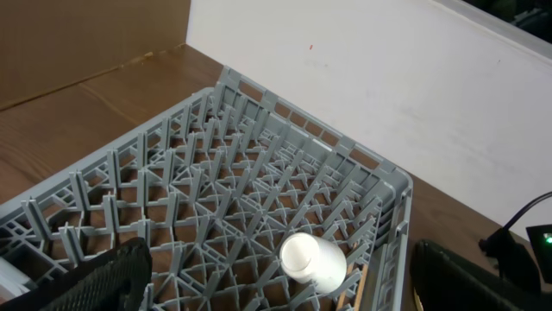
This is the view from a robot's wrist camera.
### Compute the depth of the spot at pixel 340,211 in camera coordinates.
Along the camera's viewing axis, the spot at pixel 340,211 is 53.6 centimeters out.

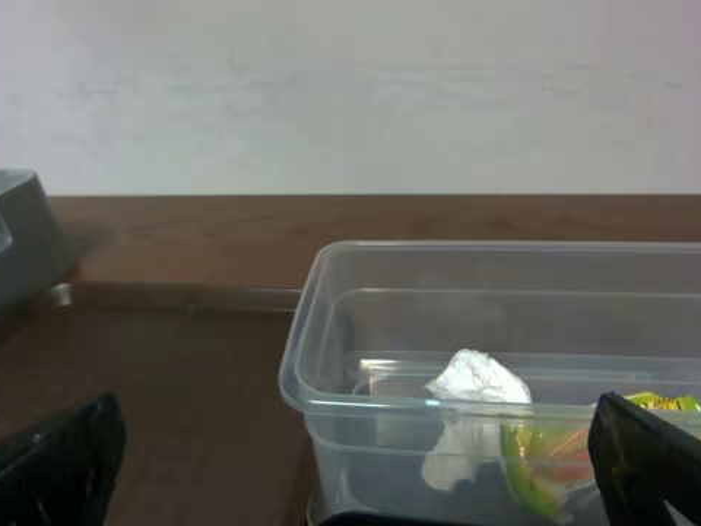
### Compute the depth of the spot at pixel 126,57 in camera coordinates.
Along the camera's viewing axis, the spot at pixel 126,57 is 56.3 centimeters out.

